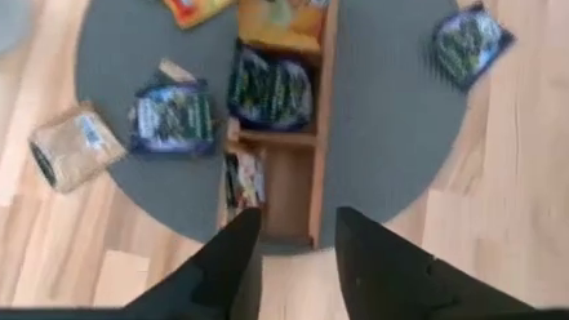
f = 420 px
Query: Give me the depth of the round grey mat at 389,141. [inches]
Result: about 15.1 inches
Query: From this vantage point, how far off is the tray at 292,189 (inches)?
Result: about 14.4 inches
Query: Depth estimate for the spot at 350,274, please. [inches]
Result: about 3.7 inches
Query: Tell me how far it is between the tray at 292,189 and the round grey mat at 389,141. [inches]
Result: about 3.9 inches
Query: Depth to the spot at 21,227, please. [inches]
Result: about 14.3 inches
